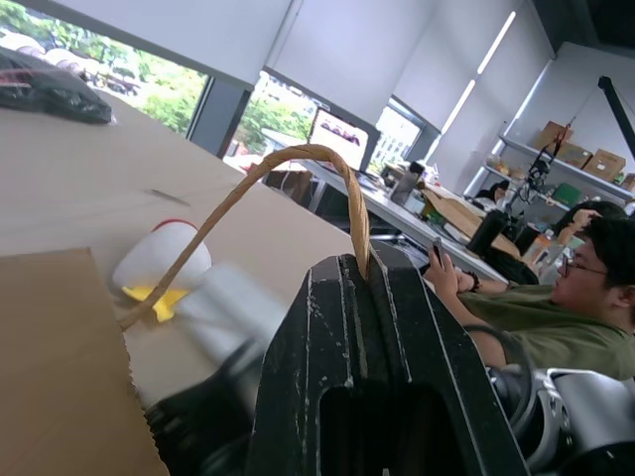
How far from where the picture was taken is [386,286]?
7.0cm

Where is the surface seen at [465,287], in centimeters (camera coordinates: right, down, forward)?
(40.1, 13.2, 105.9)

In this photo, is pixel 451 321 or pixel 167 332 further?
pixel 167 332

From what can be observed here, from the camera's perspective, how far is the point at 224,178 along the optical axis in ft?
2.095

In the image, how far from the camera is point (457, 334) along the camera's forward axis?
2.51 inches

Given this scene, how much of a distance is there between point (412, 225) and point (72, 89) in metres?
1.125

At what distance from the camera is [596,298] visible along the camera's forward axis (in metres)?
0.860

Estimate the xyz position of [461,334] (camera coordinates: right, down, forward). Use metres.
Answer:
(0.024, 0.016, 0.064)

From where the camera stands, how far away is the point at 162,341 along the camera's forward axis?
26.4 cm

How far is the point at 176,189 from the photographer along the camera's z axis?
0.503 m

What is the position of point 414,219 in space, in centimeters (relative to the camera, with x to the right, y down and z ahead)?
(36.8, -7.2, 149.5)

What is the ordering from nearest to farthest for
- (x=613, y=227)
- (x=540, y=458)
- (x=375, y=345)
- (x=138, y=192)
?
(x=375, y=345), (x=540, y=458), (x=138, y=192), (x=613, y=227)

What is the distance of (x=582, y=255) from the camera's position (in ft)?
2.899

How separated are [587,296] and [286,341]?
3.335 ft

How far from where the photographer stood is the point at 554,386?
0.857ft

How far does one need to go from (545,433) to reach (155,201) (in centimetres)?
41.7

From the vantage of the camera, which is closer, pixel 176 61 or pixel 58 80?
pixel 58 80

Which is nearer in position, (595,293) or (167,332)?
(167,332)

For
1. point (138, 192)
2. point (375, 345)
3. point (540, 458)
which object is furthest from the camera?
point (138, 192)

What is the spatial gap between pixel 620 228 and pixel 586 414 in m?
0.775

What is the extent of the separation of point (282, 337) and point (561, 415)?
0.848 feet

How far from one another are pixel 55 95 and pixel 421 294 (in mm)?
598

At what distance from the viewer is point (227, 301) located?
329 millimetres
